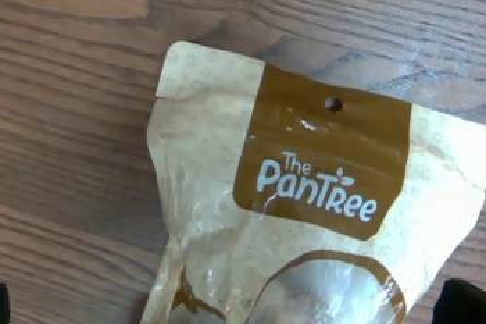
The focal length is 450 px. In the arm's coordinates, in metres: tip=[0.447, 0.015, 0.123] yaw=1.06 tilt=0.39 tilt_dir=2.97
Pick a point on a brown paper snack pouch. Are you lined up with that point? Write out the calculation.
Brown paper snack pouch: at (322, 178)
Spot straight below the gripper: (243, 204)
Error right in the picture ~ 0.032 m
Error up in the picture ~ 0.011 m
Picture right, in the arm's axes = (cos(yaw), sin(yaw)) = (cos(1.06), sin(1.06)) = (0.489, 0.872)
Picture up, in the arm's axes = (-sin(yaw), cos(yaw)) = (-0.872, 0.489)
Move = error right * picture right + error up * picture up = 0.032 * (0.489, 0.872) + 0.011 * (-0.872, 0.489) = (0.006, 0.033) m
New position = tip + move = (0.447, 0.015) + (0.006, 0.033) = (0.453, 0.048) m
Length of the move = sqrt(0.006**2 + 0.033**2) = 0.034 m
Lined up (within 0.02 m)? 0.034 >= 0.02, so no
